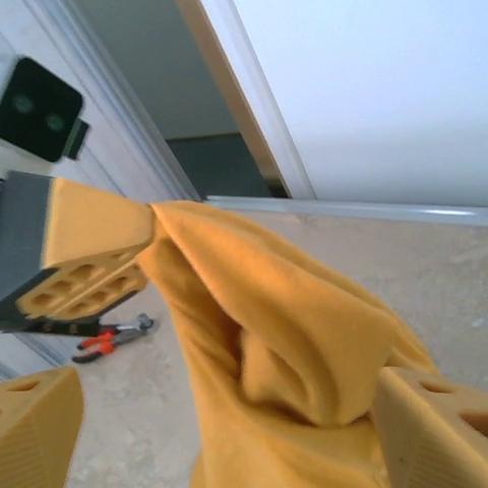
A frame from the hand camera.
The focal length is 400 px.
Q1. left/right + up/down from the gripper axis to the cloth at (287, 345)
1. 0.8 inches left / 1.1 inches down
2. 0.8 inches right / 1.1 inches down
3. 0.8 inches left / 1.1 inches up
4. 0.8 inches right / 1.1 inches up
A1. 2

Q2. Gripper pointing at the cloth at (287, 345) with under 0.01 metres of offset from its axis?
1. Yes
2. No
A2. 2

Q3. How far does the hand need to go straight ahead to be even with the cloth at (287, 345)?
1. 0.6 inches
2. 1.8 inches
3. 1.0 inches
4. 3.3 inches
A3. 2

